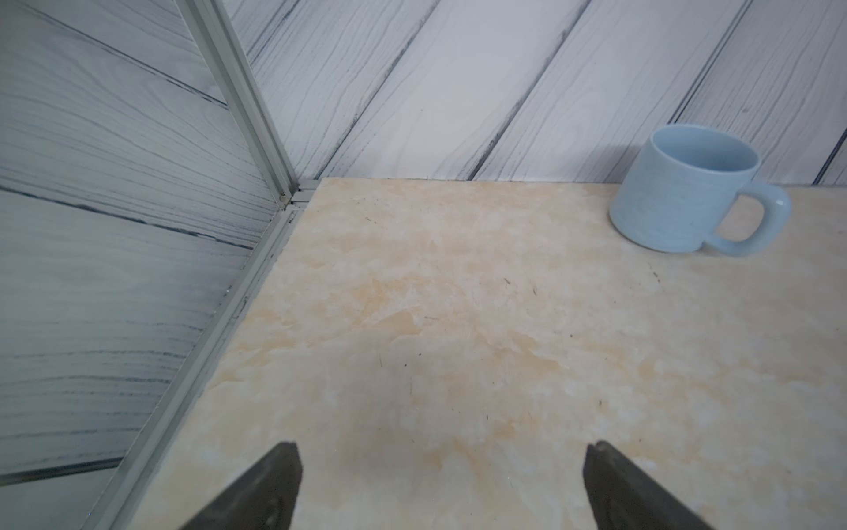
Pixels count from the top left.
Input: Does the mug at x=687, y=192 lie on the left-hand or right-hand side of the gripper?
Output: The answer is right.
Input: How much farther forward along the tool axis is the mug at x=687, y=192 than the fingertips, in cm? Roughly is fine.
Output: Close to 21 cm.
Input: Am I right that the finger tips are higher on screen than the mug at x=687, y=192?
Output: No.
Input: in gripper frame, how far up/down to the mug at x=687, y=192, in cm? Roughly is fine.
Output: You'd move 3 cm up.
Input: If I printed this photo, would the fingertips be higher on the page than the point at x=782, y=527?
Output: Yes.
